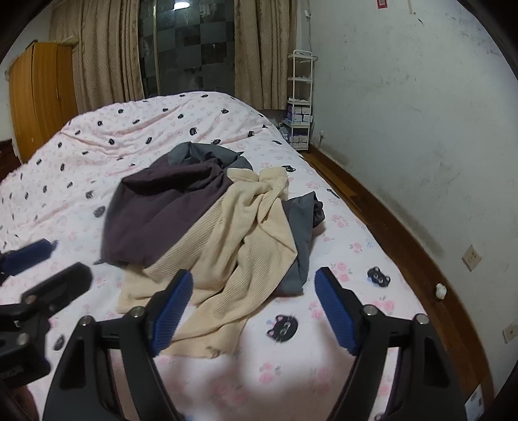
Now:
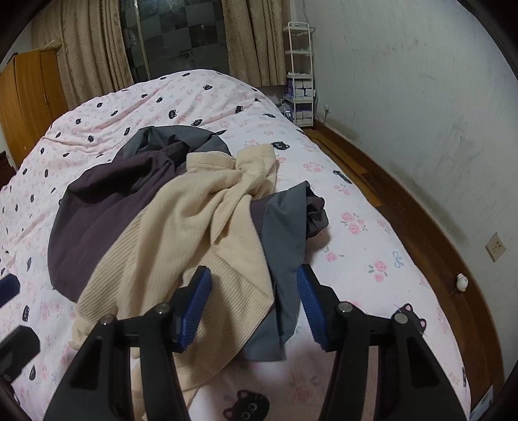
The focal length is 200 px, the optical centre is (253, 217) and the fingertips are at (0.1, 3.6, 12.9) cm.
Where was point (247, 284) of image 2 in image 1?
[281, 245]
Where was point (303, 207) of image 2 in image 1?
[312, 205]
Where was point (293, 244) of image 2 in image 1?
[306, 227]
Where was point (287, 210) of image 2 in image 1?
[303, 206]
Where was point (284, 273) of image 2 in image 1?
[301, 242]
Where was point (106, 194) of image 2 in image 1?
[161, 189]
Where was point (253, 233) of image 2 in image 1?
[284, 218]
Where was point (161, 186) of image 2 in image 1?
[227, 187]
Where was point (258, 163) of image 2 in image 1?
[280, 179]
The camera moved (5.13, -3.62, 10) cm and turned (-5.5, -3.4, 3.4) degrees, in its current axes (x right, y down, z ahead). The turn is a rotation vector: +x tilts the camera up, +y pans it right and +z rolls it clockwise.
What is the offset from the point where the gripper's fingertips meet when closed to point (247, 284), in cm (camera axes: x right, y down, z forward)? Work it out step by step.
In image 1: (281, 245)
Lens distortion: small
Corrected for the turn = (281, 245) rotated by (5.5, 3.4, -3.4) degrees = (294, 224)
Parallax in y = 224 - 284 = -60 px
Pixels from centre = 224 - 217 = 7 px
Depth = (focal length * move down - pixels from centre * move ahead) / parallax = (200 * (-3.62) - 7 * 10) / (-60) = (-724 - 70) / (-60) = -794 / (-60) = 13.2 cm
Right of the camera: about -0.4 cm
Down from the camera: about 4.6 cm
Offset = (right, down, depth) - fingertips = (-0.4, 4.6, 13.2) - (0.1, 3.6, 12.9) = (-0.5, 1.0, 0.3) cm
Between the fingers? yes
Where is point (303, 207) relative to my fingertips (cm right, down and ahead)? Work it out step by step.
In image 1: (312, 205)
Lens distortion: small
Corrected for the turn = (312, 205) rotated by (5.5, 3.4, -3.4) degrees = (324, 181)
Parallax in y = 181 - 207 = -26 px
Pixels from centre = 181 - 217 = -36 px
Depth = (focal length * move down - pixels from centre * move ahead) / parallax = (200 * (-3.62) - (-36) * 10) / (-26) = (-724 - (-360)) / (-26) = -364 / (-26) = 14.0 cm
Right of the camera = (x - centre x) * depth / focal length = (303 - 253) * 14.0 / 200 = 3.5 cm
Down from the camera = (y - centre y) * depth / focal length = (207 - 217) * 14.0 / 200 = -0.7 cm
Offset = (right, down, depth) - fingertips = (3.5, -0.7, 14.0) - (0.1, 3.6, 12.9) = (3.4, -4.3, 1.1) cm
Between the fingers? no
